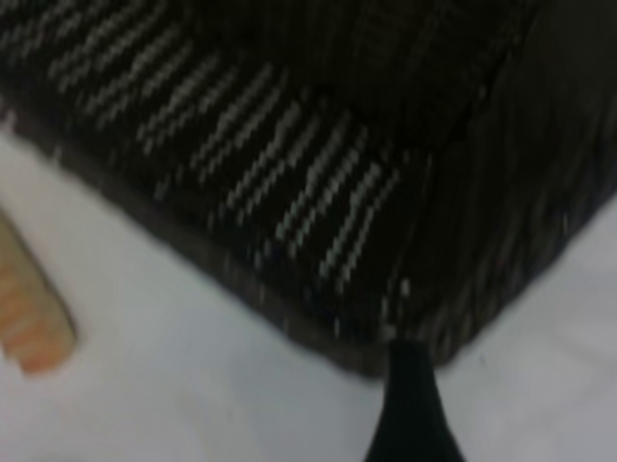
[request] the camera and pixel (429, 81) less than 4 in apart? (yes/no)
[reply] No
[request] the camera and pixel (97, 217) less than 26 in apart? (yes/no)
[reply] Yes
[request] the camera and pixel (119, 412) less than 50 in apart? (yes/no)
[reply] Yes
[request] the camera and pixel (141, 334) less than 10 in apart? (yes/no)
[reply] No
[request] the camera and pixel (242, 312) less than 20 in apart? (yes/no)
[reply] Yes
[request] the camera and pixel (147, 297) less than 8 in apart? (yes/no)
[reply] No
